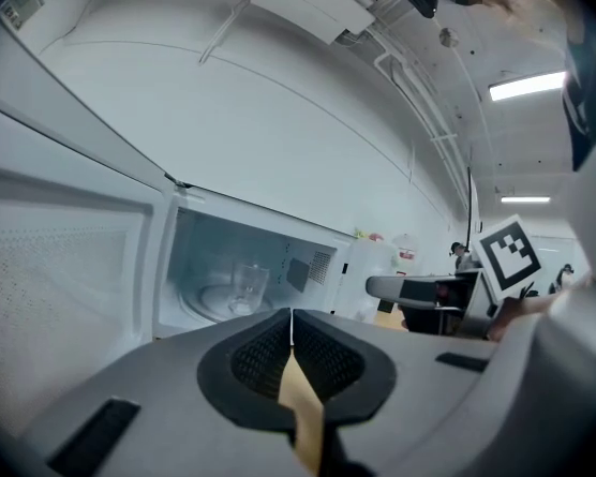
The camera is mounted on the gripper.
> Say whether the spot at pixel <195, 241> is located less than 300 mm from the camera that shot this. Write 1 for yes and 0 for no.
0
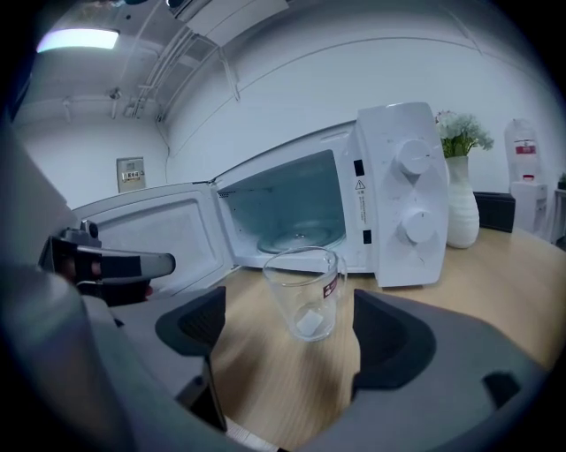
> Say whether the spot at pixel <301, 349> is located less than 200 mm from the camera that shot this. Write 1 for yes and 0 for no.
1
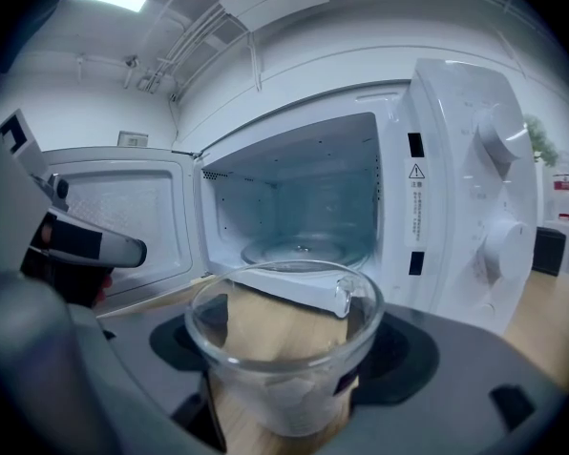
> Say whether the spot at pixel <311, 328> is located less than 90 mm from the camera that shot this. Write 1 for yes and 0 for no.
0
